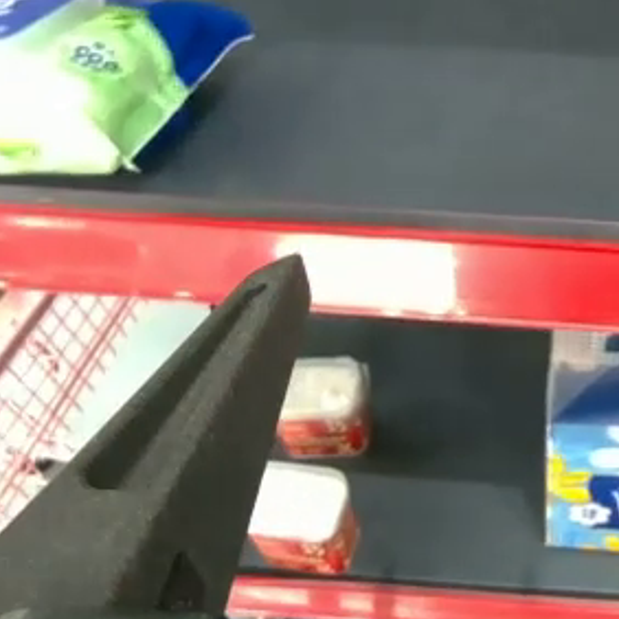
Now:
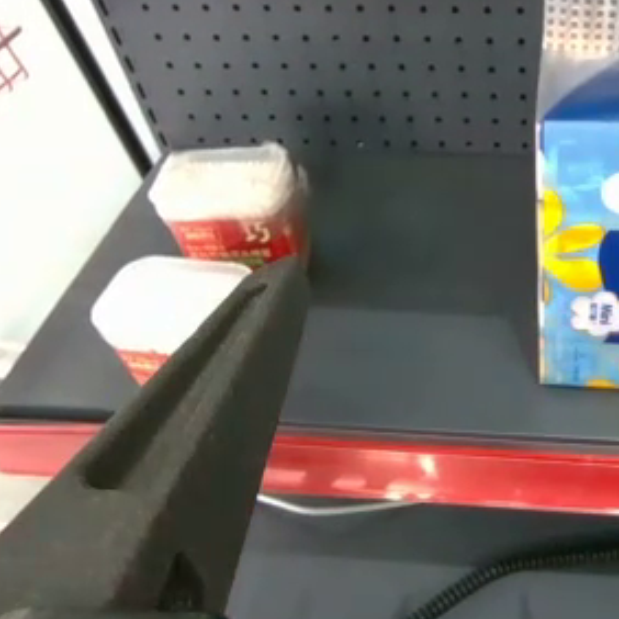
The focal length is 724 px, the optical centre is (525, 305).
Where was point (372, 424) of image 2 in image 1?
[425, 577]
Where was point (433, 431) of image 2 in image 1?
[465, 583]
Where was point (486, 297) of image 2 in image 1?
[505, 467]
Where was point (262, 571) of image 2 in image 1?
out of view
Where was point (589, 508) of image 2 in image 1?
out of view
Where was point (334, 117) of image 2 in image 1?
hidden
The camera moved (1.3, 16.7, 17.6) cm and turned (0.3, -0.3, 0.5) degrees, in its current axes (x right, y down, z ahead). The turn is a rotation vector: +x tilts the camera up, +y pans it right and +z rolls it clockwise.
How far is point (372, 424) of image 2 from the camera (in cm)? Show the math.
Match in image 1: (425, 577)
Lens distortion: small
With the camera's turn undone = (425, 577) rotated by (-0.3, 0.3, -0.5) degrees = (431, 582)
Disparity in y = 582 − 424 = 158 px
Pixels from centre = 582 − 305 = 277 px
Depth = (focal length × move down − pixels from centre × move ahead) / disparity = (724 × 16.7 − 277 × 17.6) / 158 = (12090.8 − 4875.2) / 158 = 7215.6 / 158 = 45.7 cm
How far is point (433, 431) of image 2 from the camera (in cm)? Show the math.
Match in image 1: (465, 583)
Lens distortion: small
With the camera's turn undone = (465, 583) rotated by (-0.3, 0.3, -0.5) degrees = (471, 588)
Disparity in y = 588 − 431 = 157 px
Pixels from centre = 588 − 305 = 283 px
Depth = (focal length × move down − pixels from centre × move ahead) / disparity = (724 × 16.7 − 283 × 17.6) / 157 = (12090.8 − 4980.8) / 157 = 7110 / 157 = 45.3 cm
